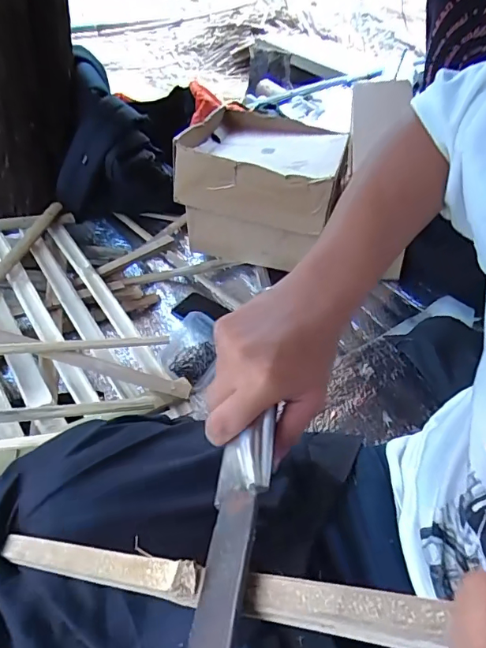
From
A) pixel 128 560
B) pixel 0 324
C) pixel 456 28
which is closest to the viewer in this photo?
pixel 128 560

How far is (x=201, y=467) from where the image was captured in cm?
38.4

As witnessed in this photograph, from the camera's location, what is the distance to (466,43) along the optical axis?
71.7 centimetres

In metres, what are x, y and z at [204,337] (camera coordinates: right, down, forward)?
(-0.060, 0.022, 0.738)

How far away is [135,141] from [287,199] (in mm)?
306

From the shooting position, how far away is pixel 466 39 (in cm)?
71.8

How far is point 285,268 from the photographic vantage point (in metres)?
0.879

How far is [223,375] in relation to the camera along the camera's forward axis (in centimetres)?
31.0

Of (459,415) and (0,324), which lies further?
(0,324)

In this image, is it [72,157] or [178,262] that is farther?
[178,262]

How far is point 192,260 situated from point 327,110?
982mm

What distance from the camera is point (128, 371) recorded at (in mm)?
621

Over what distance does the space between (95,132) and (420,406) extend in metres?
0.684

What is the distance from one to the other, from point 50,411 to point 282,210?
1.478 ft

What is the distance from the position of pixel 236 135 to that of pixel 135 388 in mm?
544

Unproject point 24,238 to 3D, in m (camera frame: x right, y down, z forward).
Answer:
(-0.376, -0.147, 0.805)

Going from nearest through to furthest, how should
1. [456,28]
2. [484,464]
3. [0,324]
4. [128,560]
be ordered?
[128,560] → [484,464] → [0,324] → [456,28]

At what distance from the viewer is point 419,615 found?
19.1 cm

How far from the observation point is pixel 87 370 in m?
0.602

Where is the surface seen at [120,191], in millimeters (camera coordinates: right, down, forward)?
(-237, -256, 907)

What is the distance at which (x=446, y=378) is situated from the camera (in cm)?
75.0

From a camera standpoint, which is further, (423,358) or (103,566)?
(423,358)

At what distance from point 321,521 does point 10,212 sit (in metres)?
0.807
